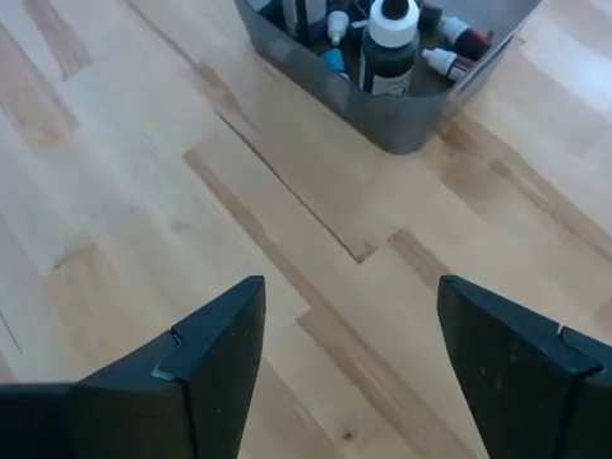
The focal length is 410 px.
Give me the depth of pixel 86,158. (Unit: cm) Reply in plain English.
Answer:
I'd say 33.4 cm.
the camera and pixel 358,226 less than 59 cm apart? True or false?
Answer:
True.
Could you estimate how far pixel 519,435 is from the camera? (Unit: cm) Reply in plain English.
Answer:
Estimated at 7.4 cm.
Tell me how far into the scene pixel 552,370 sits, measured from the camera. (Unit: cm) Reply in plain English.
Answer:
I'd say 6.4 cm.
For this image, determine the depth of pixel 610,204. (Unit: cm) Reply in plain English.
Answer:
The depth is 28.9 cm.
